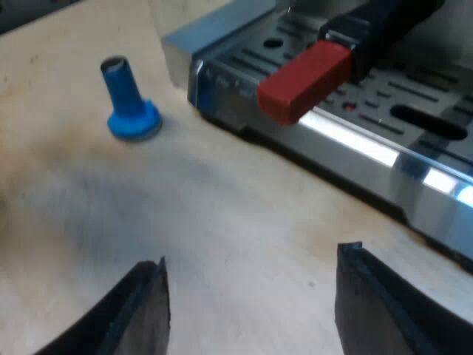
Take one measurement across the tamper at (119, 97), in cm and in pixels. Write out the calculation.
True size ≈ 7.4 cm
Edges: (100, 66), (145, 138)
Size in the image = √((145 - 100)² + (138 - 66)²) = 85 px
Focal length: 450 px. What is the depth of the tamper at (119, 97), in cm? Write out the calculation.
Distance = focal length · true size / size in the image = 450 · 7.4 / 85 = 39.2 cm
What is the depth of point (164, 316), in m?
0.113
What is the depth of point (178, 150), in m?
0.417
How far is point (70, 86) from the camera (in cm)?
51.4
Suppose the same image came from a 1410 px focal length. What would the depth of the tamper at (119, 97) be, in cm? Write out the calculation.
Distance = focal length · true size / size in the image = 1410 · 7.4 / 85 = 122.8 cm
